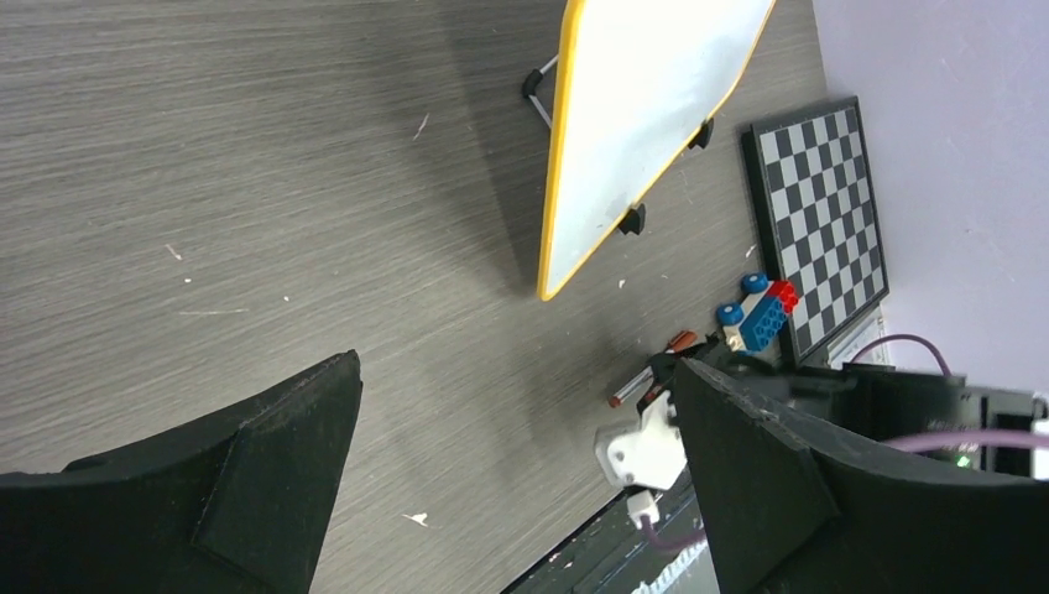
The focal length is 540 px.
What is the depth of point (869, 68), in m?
0.771
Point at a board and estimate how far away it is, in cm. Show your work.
Location: (803, 147)
Edge pixels: (798, 111), (838, 332)
Size in the image = √((838 - 798)² + (332 - 111)²) = 225 px
Actual size ≈ 31.0 cm
Distance = focal length × actual size / size in the image = 540 × 31.0 / 225 = 74.4 cm
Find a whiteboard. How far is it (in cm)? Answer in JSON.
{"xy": [653, 55], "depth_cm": 31.4}
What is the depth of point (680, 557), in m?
0.575
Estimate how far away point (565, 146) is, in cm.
28.5
